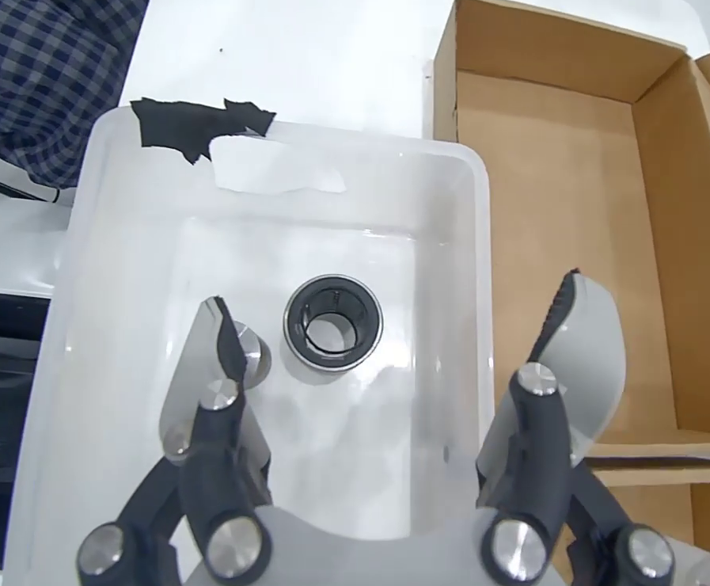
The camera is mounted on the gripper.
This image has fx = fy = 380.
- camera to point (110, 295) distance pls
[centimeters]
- 22.1 centimeters
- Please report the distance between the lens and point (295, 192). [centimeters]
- 24.8 centimeters
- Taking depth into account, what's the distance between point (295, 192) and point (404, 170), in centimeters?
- 7.4 centimeters
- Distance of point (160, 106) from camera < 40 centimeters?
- Yes
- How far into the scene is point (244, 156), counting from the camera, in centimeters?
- 21.6 centimeters
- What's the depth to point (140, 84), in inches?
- 12.2 inches
